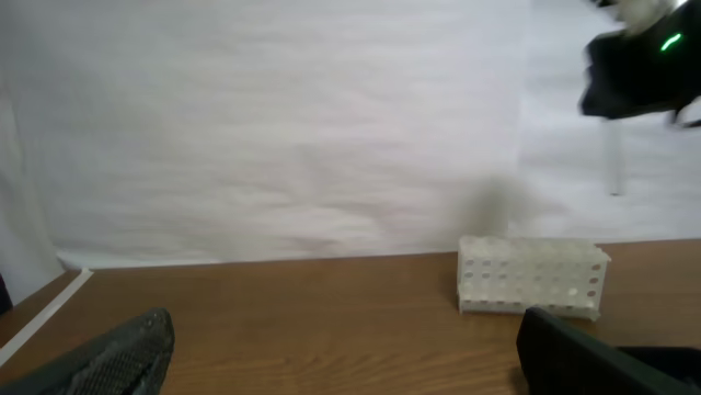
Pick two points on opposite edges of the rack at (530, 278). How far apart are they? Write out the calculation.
Actual size ≈ 19.3 cm
Edge pixels: (456, 271), (604, 281)
Apparent size = √((604 − 456)² + (281 − 271)²) = 148 px
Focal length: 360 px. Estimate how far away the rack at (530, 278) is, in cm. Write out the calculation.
Depth = focal length × actual size / apparent size = 360 × 19.3 / 148 = 46.9 cm
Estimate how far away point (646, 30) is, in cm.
26.6
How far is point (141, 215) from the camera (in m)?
0.69
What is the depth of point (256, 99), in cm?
61.1
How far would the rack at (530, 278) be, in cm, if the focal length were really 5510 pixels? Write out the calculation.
Depth = focal length × actual size / apparent size = 5510 × 19.3 / 148 = 718.5 cm
